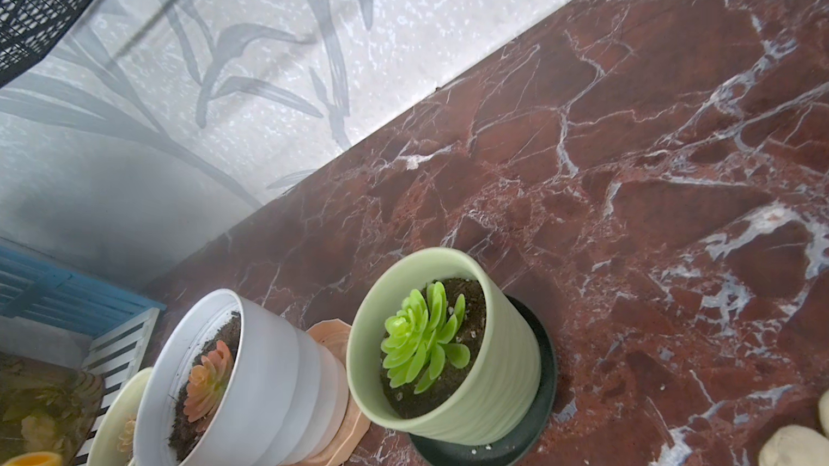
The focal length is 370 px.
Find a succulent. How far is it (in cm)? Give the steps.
Position in the image: (418, 346)
Edge pixels: (419, 291), (429, 386)
Span in the image = sqrt((429 - 419)^2 + (386 - 291)^2) = 96 px
Actual span: about 5.4 cm
Distance = focal length * actual span / span in the image = 370 * 5.4 / 96 = 20.8 cm
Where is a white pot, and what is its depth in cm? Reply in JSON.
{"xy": [280, 414], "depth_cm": 26.3}
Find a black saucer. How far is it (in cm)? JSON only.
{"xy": [469, 462], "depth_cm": 25.6}
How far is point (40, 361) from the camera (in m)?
0.55
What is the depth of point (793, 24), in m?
0.28
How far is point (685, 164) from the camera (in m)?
0.27
